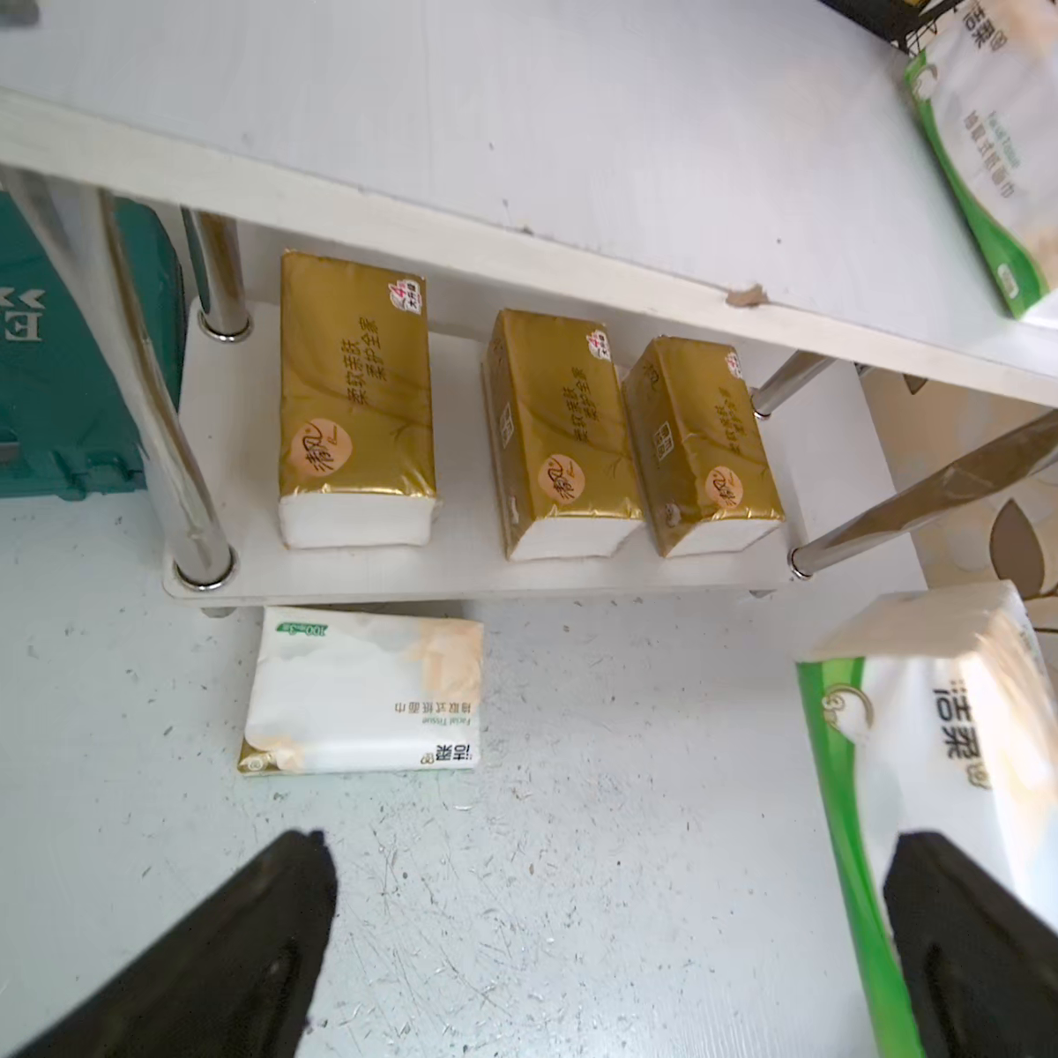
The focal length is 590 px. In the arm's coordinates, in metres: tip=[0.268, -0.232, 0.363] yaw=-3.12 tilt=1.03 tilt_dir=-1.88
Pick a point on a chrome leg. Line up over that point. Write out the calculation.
Chrome leg: pixel (71, 218)
Where the gripper would land: (352, 858)
Error right in the image ≈ -0.115 m
Error up in the image ≈ 0.120 m
Image right, in the arm's axes = (cos(yaw), sin(yaw)) = (cos(-3.12), sin(-3.12)) = (-1.000, -0.022)
Image up, in the arm's axes = (-sin(yaw), cos(yaw)) = (0.022, -1.000)
Move = error right × image right + error up × image up = -0.115 × (-1.000, -0.022) + 0.120 × (0.022, -1.000) = (0.118, -0.117) m
Goal = tip + move = (0.268, -0.232) + (0.118, -0.117) = (0.386, -0.349) m
Distance to move = √(0.118² + (-0.117)²) = 0.166 m
Lined up before moving (within 0.02 m)? 0.166 ≥ 0.02, so no
